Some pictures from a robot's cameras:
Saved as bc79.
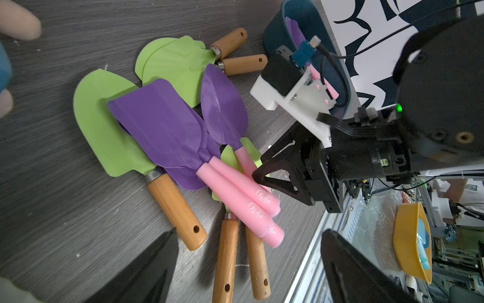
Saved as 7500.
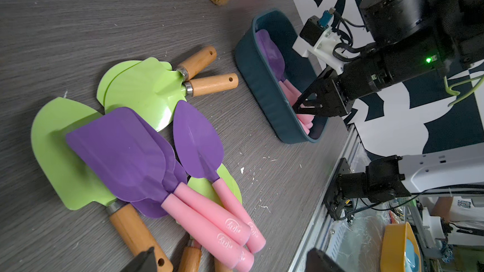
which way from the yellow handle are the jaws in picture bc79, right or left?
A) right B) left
A
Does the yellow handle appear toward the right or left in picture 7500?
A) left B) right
A
